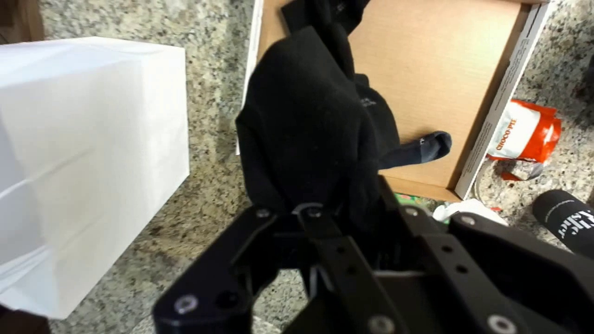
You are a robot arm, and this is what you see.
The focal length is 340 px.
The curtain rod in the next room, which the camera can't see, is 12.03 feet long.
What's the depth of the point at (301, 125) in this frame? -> 0.145 m.
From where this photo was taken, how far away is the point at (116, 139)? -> 0.384 m.
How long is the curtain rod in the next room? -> 12.03 feet
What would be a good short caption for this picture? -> Gripper with black fabric over a box
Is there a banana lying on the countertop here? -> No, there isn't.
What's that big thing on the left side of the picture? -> A white box-like object
